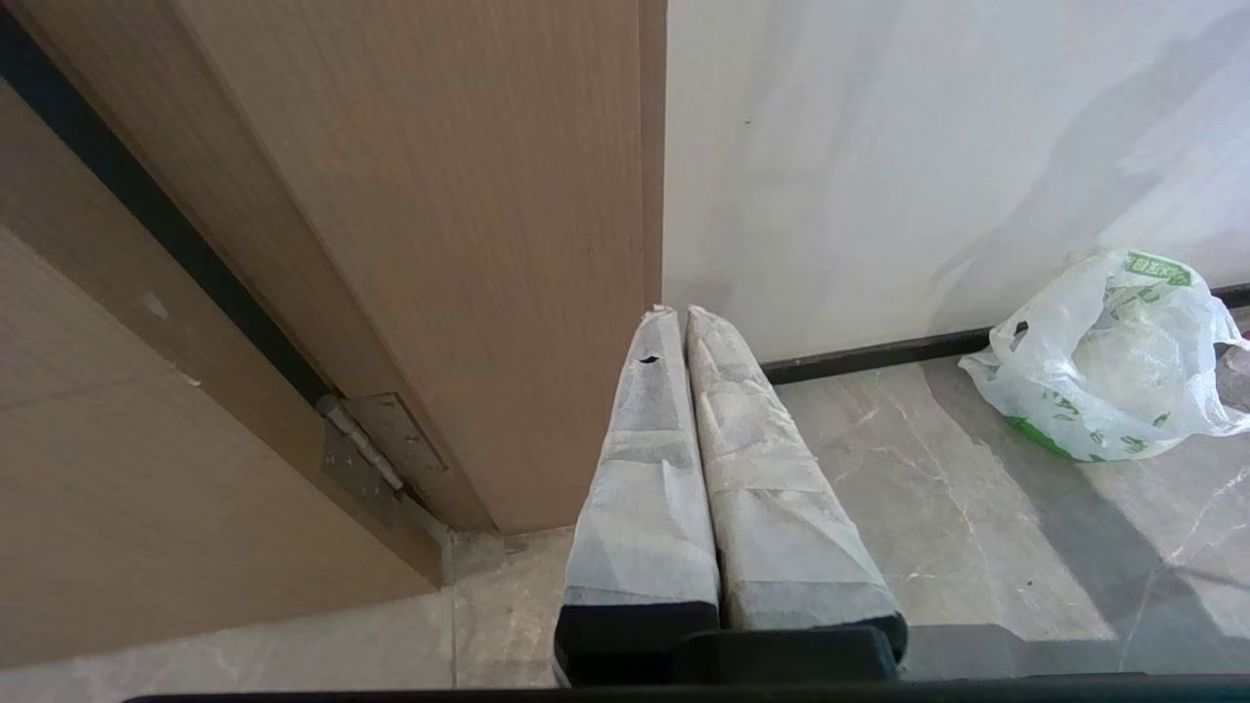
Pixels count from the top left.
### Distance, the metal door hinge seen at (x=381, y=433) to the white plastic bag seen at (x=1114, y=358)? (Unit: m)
0.80

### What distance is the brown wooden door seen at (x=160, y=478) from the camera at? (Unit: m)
0.42

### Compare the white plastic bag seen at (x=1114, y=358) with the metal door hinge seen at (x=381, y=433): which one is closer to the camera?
metal door hinge

